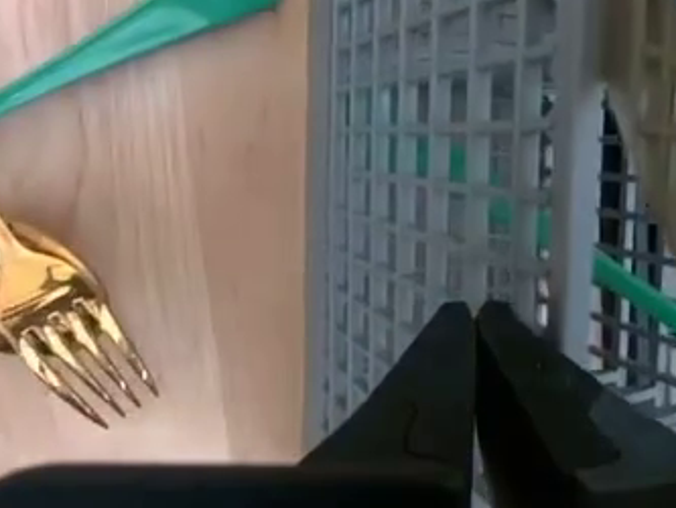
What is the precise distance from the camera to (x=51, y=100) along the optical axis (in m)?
0.184

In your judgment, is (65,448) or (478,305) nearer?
(478,305)

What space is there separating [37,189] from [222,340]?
2.67 inches

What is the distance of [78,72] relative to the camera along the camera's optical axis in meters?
0.182

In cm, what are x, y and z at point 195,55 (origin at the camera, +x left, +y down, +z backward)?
(4.1, -5.8, -19.5)

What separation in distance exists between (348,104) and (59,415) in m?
0.120

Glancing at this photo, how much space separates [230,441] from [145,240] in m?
0.069

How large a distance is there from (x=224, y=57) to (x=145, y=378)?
98 mm

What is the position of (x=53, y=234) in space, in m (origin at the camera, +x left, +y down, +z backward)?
(0.077, -0.006, -0.188)

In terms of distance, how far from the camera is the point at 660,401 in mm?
210

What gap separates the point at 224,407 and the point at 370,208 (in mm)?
85

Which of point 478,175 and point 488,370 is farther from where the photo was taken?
point 478,175

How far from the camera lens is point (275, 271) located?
0.213m

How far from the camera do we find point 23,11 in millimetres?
178

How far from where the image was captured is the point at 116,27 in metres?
0.184

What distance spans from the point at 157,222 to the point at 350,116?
6.5 centimetres

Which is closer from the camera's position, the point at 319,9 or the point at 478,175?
the point at 478,175

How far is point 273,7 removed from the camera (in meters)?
0.200

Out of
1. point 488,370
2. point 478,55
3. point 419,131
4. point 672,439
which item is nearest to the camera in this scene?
point 672,439

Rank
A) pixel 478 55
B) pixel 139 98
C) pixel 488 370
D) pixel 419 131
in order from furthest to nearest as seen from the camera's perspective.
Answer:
1. pixel 139 98
2. pixel 419 131
3. pixel 478 55
4. pixel 488 370

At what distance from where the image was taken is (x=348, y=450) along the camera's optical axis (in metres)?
0.062

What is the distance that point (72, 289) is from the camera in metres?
0.191

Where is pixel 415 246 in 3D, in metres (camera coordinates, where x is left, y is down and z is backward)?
(-0.018, -0.002, -0.152)
